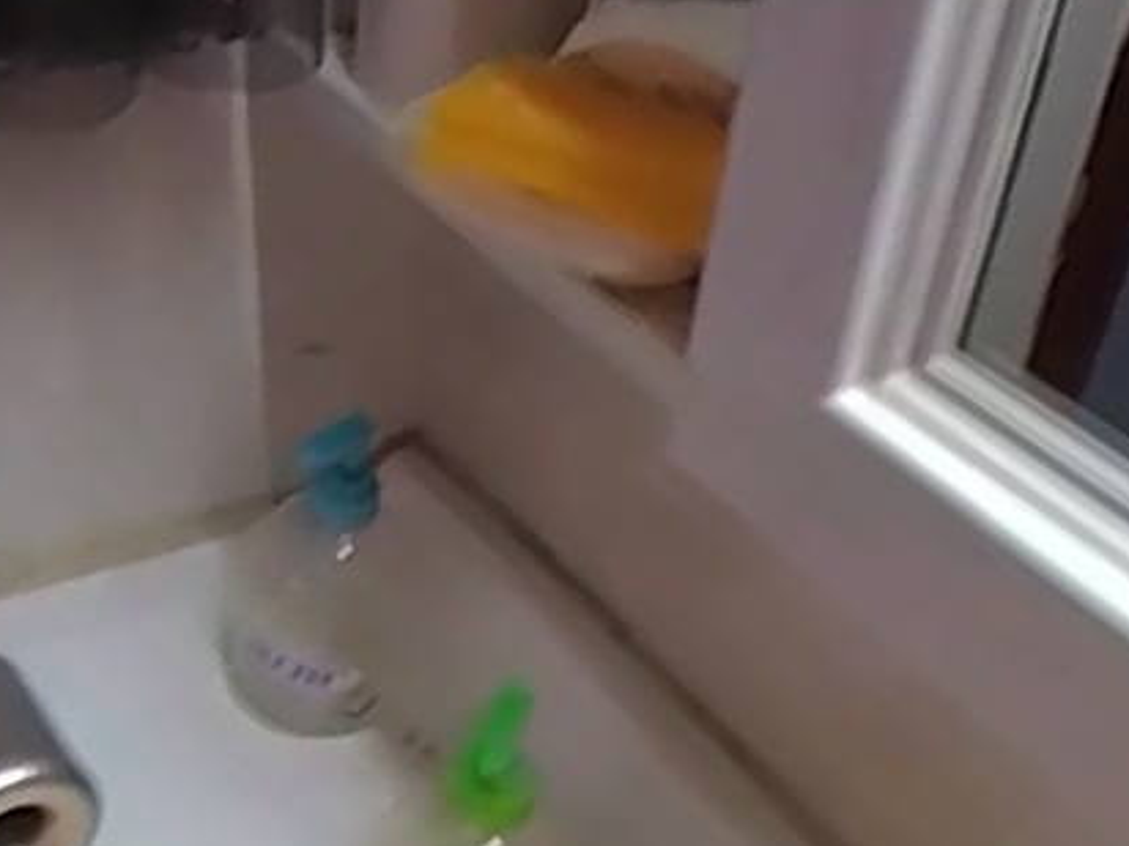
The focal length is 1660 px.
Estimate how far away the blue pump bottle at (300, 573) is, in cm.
76.7
